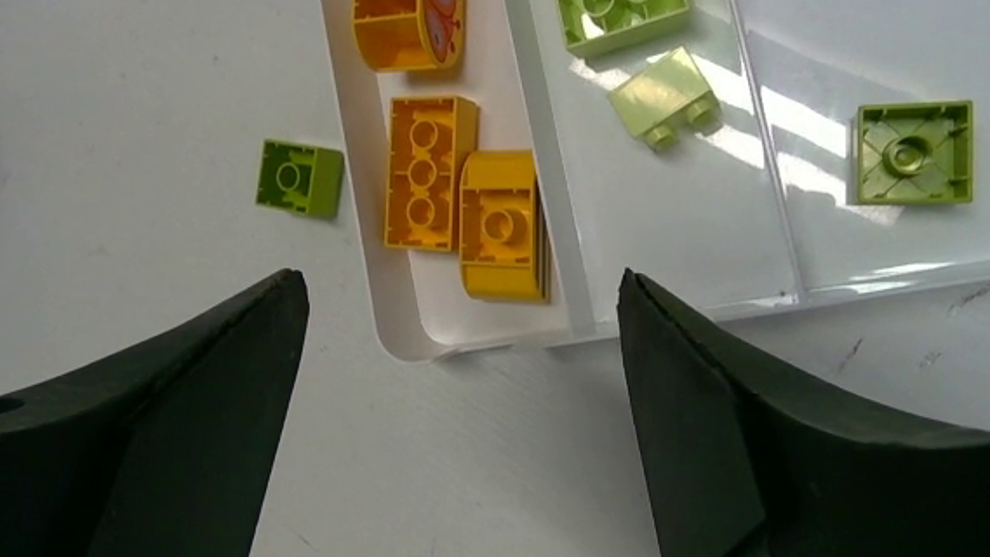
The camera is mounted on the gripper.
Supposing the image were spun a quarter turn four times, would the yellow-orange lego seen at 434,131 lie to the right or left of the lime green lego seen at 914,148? left
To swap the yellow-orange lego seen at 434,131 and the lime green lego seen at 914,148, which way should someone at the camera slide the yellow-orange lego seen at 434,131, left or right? right
